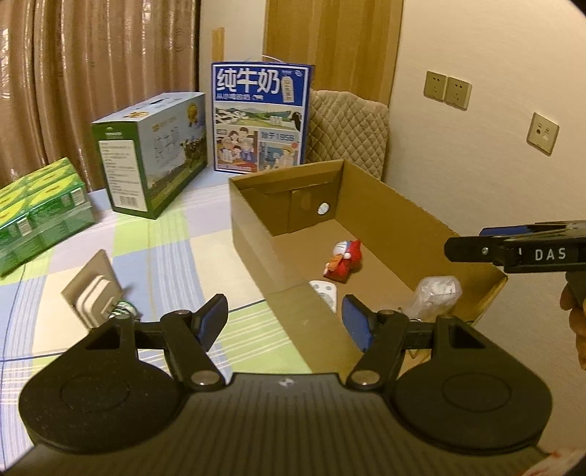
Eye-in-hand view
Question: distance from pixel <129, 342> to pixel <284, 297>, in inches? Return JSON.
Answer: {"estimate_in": 9.2}

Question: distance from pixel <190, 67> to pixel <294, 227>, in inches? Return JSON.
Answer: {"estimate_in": 46.1}

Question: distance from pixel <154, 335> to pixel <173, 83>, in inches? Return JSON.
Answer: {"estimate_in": 58.9}

